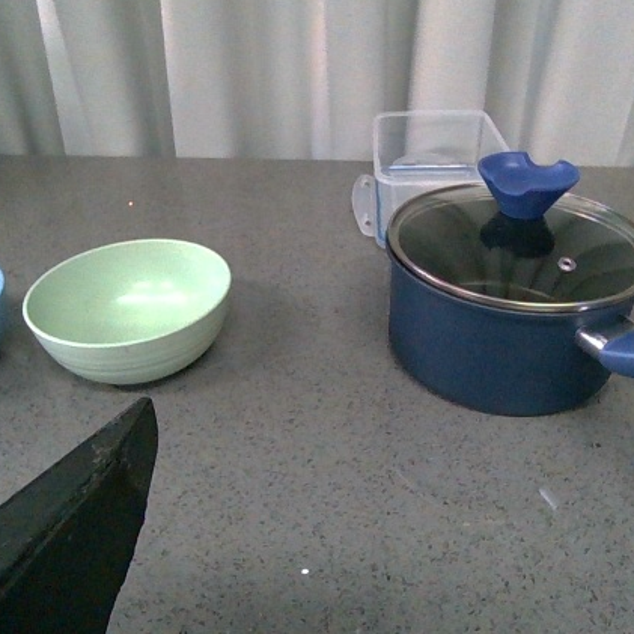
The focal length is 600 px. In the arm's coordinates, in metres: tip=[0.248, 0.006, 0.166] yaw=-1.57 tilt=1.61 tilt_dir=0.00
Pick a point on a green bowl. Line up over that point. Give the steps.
Green bowl: at (122, 313)
Spot straight below the gripper: below the image
Error right in the image ≈ -0.178 m
Error up in the image ≈ 0.305 m
Image right, in the arm's axes = (cos(yaw), sin(yaw)) = (cos(-1.57), sin(-1.57)) = (0.001, -1.000)
Image up, in the arm's axes = (-sin(yaw), cos(yaw)) = (1.000, 0.001)
Move = error right * image right + error up * image up = -0.178 * (0.001, -1.000) + 0.305 * (1.000, 0.001) = (0.305, 0.178) m
Target = tip + move = (0.248, 0.006) + (0.305, 0.178) = (0.553, 0.184) m
Distance to move = sqrt(0.305^2 + 0.178^2) = 0.353 m
Lined up before moving (within 0.02 m)? 0.353 >= 0.02, so no
